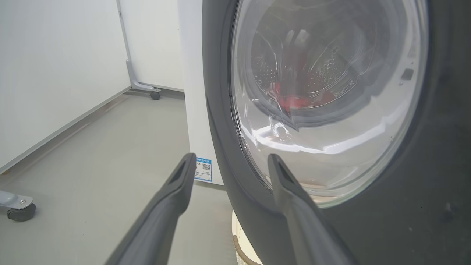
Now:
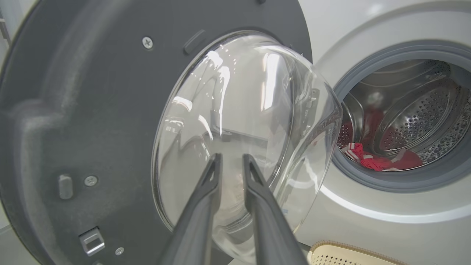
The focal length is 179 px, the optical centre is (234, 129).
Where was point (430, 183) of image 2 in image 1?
[338, 114]
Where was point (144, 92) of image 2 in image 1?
out of view
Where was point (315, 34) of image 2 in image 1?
out of view
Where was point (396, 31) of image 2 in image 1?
out of view
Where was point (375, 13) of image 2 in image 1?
out of view
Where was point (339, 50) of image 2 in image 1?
out of view
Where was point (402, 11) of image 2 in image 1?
out of view
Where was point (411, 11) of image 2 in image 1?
out of view
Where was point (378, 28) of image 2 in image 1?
out of view
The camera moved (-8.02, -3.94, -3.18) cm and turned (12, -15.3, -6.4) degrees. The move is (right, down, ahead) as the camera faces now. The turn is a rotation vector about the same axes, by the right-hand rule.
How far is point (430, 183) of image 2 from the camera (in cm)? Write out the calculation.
Match in image 1: (338, 114)
Lens distortion: too large to triangulate
Depth ≈ 35.6 cm
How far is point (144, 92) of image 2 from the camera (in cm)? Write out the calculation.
Match in image 1: out of view, so can't triangulate
Depth ≈ 11.3 cm
